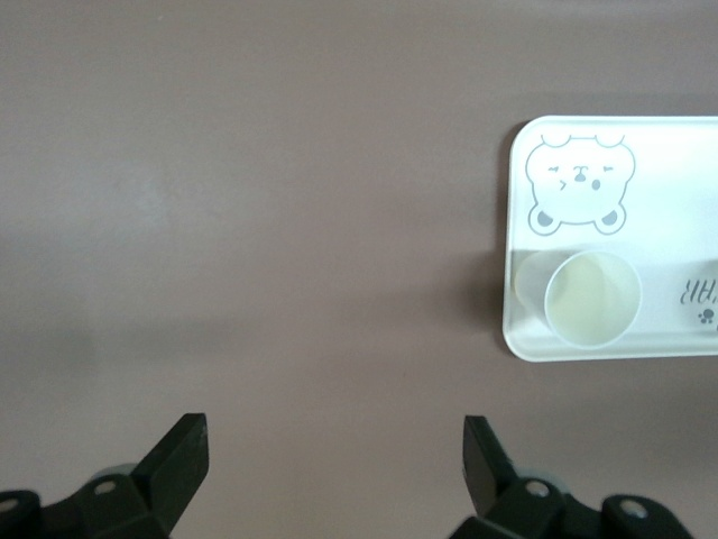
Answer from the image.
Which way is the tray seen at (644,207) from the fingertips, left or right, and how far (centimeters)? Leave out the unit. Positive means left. -27.1
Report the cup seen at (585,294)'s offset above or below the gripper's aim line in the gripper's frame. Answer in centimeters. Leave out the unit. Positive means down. -2.2
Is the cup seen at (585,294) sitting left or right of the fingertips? right
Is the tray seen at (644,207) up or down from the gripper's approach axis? up
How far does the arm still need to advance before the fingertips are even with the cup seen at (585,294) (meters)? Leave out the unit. 0.243
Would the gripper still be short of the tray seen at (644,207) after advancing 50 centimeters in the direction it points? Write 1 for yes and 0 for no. 0
